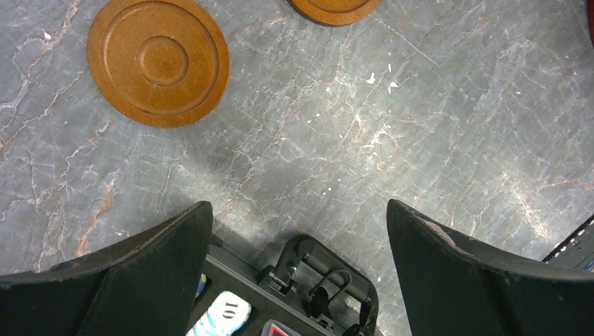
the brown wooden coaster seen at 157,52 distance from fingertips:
0.193 meters
